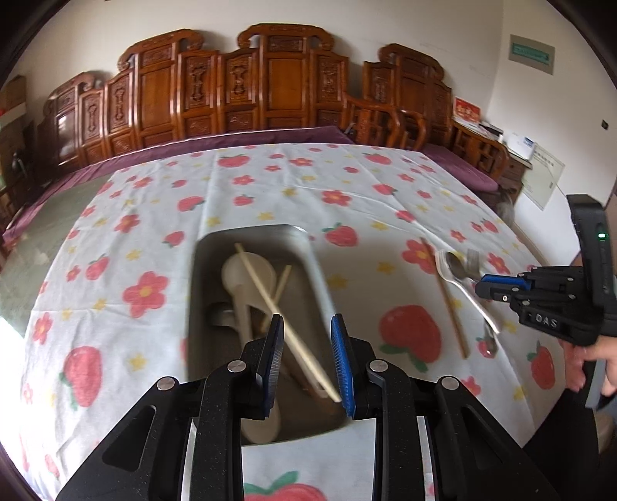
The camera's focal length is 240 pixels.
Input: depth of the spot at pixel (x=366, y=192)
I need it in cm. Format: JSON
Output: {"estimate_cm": 44.6}
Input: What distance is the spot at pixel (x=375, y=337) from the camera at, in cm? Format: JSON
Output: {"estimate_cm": 23.3}
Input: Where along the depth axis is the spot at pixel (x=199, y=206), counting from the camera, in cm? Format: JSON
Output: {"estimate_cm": 37.2}
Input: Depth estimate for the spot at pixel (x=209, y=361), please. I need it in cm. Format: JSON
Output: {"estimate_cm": 19.7}
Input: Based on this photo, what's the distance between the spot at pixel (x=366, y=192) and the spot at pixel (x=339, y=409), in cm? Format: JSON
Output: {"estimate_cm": 38.8}
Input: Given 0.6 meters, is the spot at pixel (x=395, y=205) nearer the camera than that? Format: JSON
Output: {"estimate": true}
